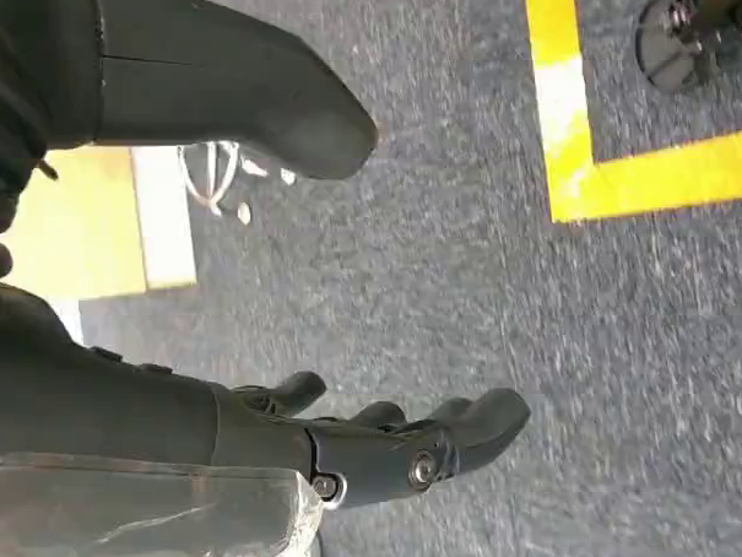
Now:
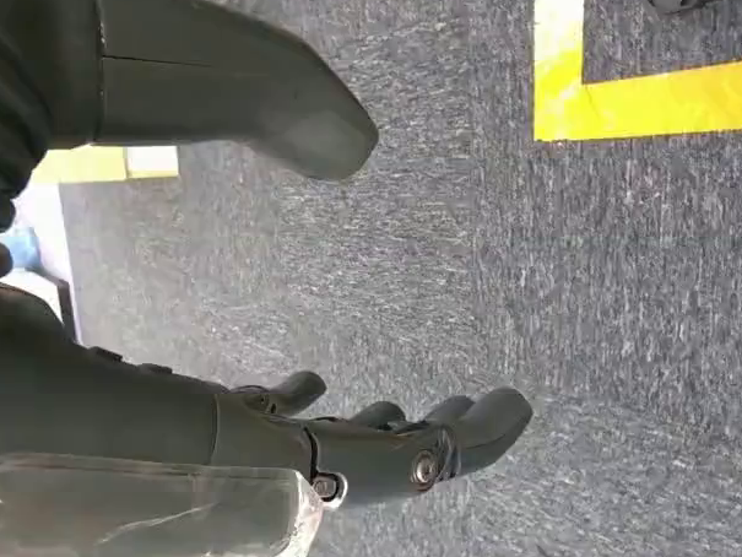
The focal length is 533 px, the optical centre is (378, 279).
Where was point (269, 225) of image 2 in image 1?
[289, 325]
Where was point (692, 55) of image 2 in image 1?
[701, 129]
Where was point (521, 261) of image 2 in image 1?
[554, 343]
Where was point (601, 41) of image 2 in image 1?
[607, 123]
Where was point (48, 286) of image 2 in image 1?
hidden
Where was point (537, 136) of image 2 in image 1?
[555, 218]
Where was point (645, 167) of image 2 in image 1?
[671, 239]
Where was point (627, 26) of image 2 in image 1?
[631, 107]
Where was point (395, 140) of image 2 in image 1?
[412, 233]
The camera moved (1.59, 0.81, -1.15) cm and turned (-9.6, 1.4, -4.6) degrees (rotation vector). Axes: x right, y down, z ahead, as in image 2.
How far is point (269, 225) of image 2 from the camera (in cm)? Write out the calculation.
Same point in image 1: (289, 325)
Lens distortion: small
Corrected for the turn = (289, 325) rotated by (9.6, -1.4, 4.6) degrees = (276, 228)
Shift in x = 276 − 269 = 7 px, too small to triangulate
Estimated depth ≈ 110.1 cm
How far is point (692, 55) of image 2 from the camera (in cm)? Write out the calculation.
Same point in image 1: (701, 129)
Lens distortion: small
Corrected for the turn = (701, 129) rotated by (9.6, -1.4, 4.6) degrees = (717, 58)
Shift in x = 717 − 692 = 25 px
Pixels from centre = 717 − 378 = 339 px
Depth = (focal length × move right − pixels from centre × move ahead) / shift = (533 × 1.59 − 339 × (-1.15)) / 25 = (847.47 − (-389.85)) / 25 = 1237.32 / 25 = 49.5 cm
